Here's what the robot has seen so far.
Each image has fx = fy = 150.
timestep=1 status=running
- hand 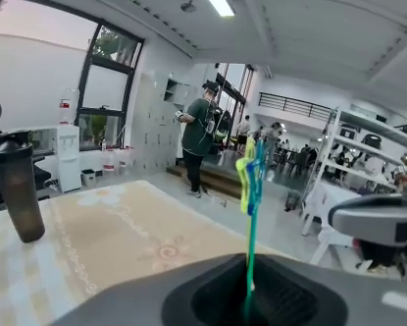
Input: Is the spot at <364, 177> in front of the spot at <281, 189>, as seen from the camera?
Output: yes
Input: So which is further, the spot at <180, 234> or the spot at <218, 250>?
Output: spot at <180, 234>
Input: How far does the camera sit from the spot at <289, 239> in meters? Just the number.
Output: 1.41
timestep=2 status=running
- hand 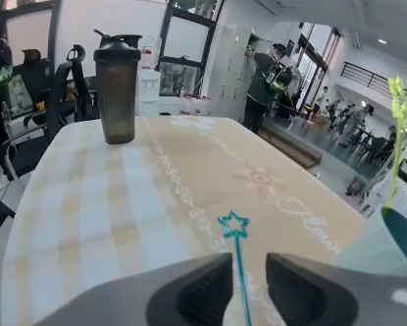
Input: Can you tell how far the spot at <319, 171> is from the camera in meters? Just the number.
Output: 1.96
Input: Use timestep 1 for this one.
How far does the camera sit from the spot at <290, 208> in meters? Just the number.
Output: 2.14
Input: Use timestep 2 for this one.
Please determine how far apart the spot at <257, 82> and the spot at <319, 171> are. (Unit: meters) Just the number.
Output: 1.76
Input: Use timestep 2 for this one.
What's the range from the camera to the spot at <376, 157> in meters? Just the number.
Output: 1.93
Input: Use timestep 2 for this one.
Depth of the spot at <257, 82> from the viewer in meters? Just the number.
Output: 1.97
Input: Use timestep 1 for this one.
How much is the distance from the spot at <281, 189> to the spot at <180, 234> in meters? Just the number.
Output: 2.67
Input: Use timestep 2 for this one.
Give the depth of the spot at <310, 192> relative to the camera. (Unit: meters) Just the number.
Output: 0.26
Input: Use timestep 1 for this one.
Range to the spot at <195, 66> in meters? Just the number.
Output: 3.40
